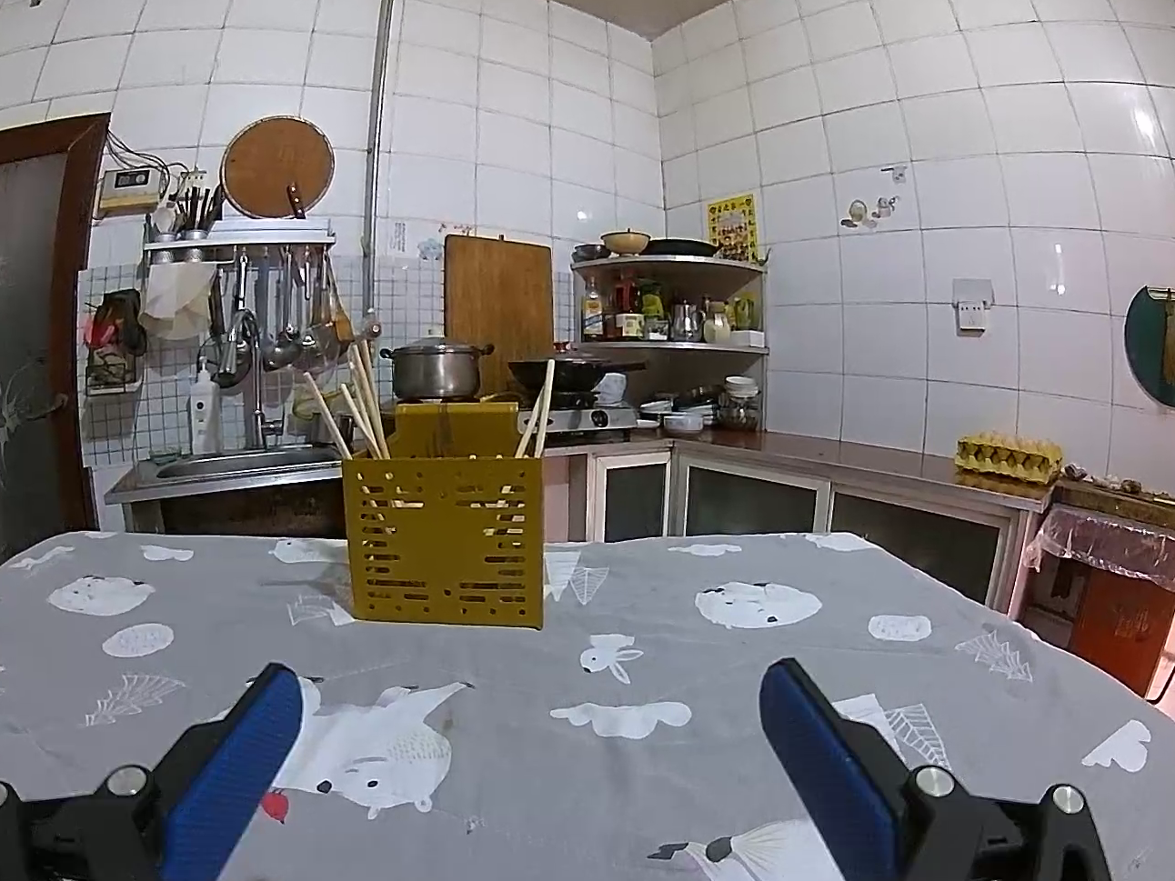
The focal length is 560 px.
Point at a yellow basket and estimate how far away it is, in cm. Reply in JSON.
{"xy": [446, 536], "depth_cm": 41.0}
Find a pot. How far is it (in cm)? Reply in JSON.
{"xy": [432, 368], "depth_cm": 144.1}
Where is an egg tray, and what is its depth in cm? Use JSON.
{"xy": [998, 455], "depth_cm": 104.0}
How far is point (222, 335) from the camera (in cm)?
141.1
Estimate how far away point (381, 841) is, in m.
0.20
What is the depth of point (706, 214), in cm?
206.7
